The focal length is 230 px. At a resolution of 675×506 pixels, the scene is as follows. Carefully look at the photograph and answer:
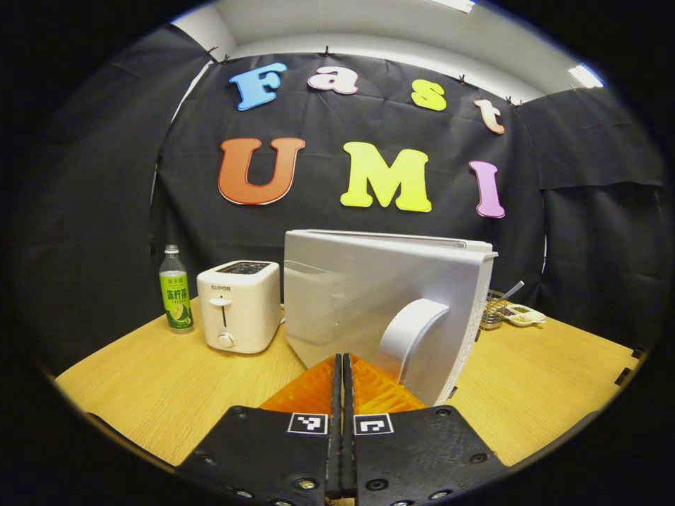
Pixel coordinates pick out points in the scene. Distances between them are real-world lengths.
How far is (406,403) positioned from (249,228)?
75.7 centimetres

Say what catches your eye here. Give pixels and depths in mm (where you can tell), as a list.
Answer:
- green-labelled bottle (176, 289): 352 mm
- white toaster (238, 306): 327 mm
- microwave door (379, 303)

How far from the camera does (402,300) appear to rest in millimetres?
145

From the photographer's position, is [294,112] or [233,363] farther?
[294,112]

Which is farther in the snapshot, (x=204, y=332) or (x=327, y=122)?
(x=327, y=122)

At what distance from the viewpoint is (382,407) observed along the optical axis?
0.248ft

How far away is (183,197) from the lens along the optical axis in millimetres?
693

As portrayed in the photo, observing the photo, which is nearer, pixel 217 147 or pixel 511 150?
pixel 217 147

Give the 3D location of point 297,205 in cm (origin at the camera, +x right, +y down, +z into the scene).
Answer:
(-14.0, -18.5, 75.0)

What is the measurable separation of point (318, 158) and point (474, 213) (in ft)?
2.21

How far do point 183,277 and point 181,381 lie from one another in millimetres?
234

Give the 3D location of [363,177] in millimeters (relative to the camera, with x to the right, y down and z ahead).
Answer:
(93, -313, 773)

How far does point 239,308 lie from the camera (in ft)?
1.08

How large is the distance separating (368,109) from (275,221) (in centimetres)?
65.7

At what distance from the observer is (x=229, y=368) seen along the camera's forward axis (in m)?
0.28

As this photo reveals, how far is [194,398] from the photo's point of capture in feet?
0.63

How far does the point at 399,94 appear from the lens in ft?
2.52

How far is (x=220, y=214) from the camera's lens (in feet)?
2.35
